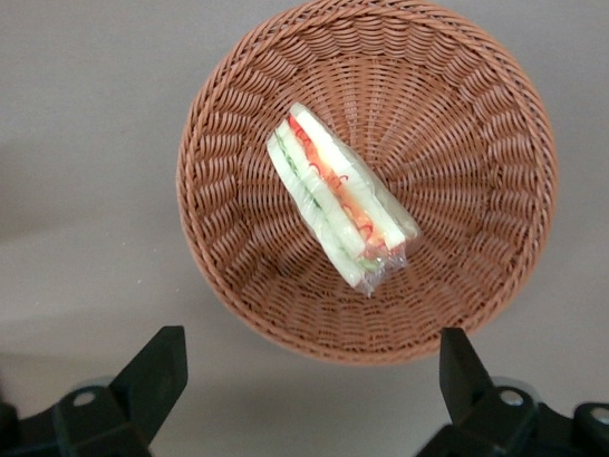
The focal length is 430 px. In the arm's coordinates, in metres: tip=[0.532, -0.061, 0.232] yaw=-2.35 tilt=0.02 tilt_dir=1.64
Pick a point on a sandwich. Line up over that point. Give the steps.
Sandwich: at (340, 200)
Spot straight below the gripper: (331, 244)
Error right in the image ≈ 0.007 m
Error up in the image ≈ 0.026 m
Image right, in the arm's axes = (cos(yaw), sin(yaw)) = (cos(-2.35), sin(-2.35)) = (-0.703, -0.711)
Image up, in the arm's axes = (-sin(yaw), cos(yaw)) = (0.711, -0.703)
Move = error right × image right + error up × image up = 0.007 × (-0.703, -0.711) + 0.026 × (0.711, -0.703) = (0.014, -0.023) m
Target = tip + move = (0.532, -0.061) + (0.014, -0.023) = (0.546, -0.084) m
Length of the move = √(0.014² + (-0.023)²) = 0.027 m
Lined up already (within 0.02 m)? 0.027 ≥ 0.02, so no
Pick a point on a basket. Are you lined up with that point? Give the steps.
Basket: at (491, 256)
Spot straight below the gripper: (331, 244)
Error right in the image ≈ 0.131 m
Error up in the image ≈ -0.036 m
Image right, in the arm's axes = (cos(yaw), sin(yaw)) = (cos(-2.35), sin(-2.35)) = (-0.703, -0.711)
Image up, in the arm's axes = (-sin(yaw), cos(yaw)) = (0.711, -0.703)
Move = error right × image right + error up × image up = 0.131 × (-0.703, -0.711) + (-0.036) × (0.711, -0.703) = (-0.118, -0.068) m
Target = tip + move = (0.532, -0.061) + (-0.118, -0.068) = (0.414, -0.129) m
Length of the move = √((-0.118)² + (-0.068)²) = 0.136 m
Lined up (within 0.02 m)? 0.136 ≥ 0.02, so no
